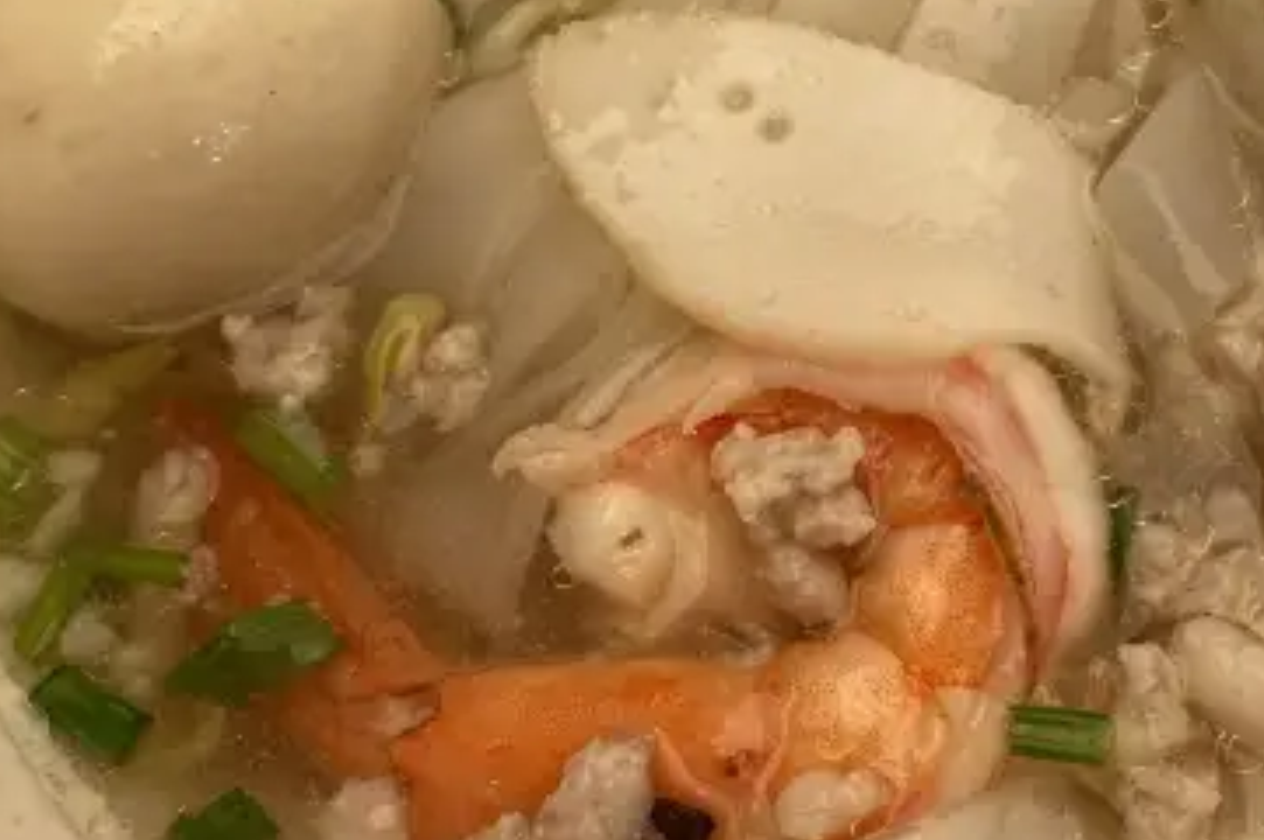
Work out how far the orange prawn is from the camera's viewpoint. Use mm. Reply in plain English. Judging by eye, the orange prawn is 241 millimetres from the camera.
